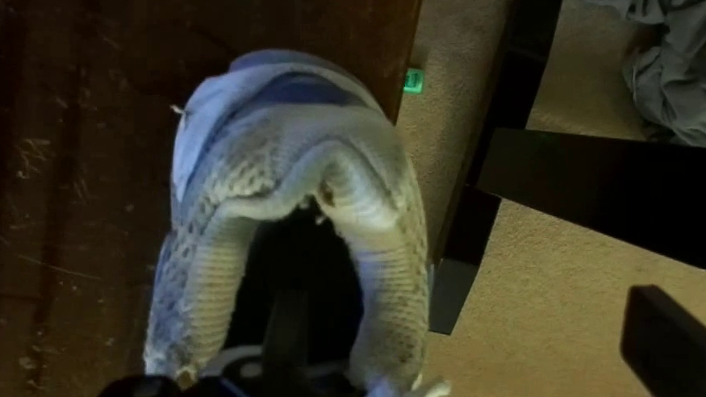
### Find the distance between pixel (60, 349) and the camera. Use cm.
23.8

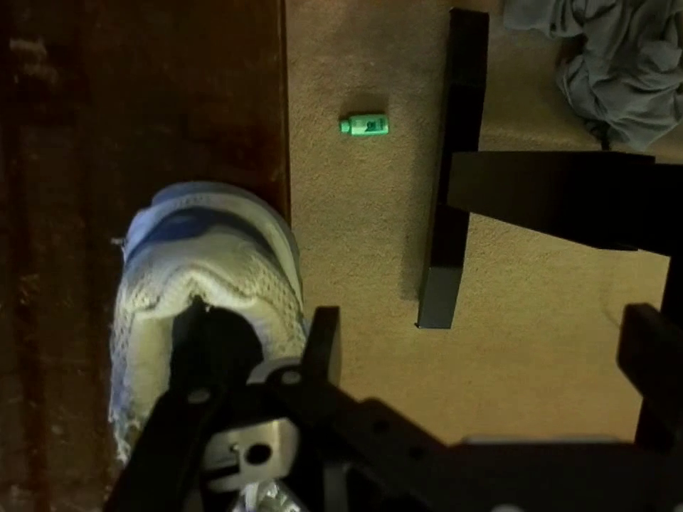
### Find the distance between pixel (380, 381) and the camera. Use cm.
119.5

